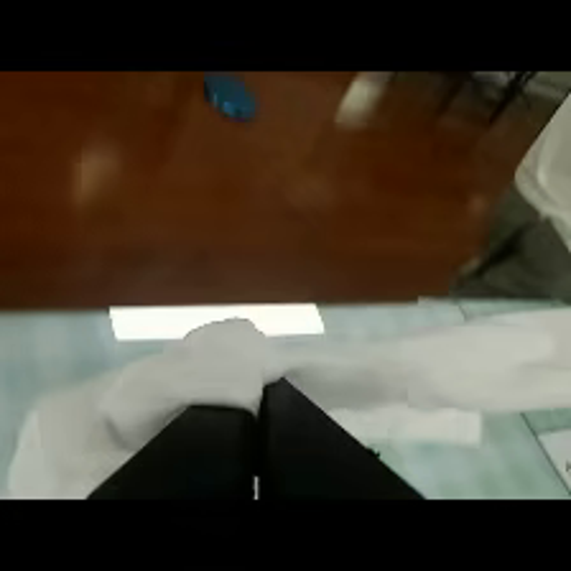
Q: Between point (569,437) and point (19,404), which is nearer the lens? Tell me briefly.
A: Point (19,404) is closer.
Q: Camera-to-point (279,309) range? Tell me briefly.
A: Depth: 93.2 cm.
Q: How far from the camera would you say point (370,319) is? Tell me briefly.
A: Point (370,319) sits about 100.8 cm away.
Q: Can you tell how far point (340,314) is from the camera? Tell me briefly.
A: Its depth is about 98.4 cm.
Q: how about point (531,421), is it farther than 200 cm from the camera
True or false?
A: False.
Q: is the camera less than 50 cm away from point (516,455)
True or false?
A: False.
